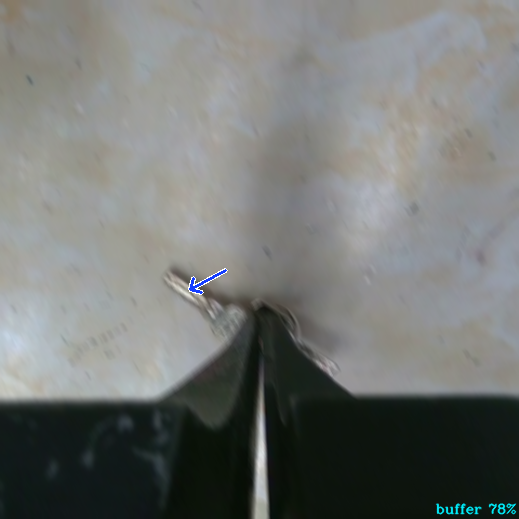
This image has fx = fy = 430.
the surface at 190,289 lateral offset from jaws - 27 mm to the left
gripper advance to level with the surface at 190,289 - 12 mm
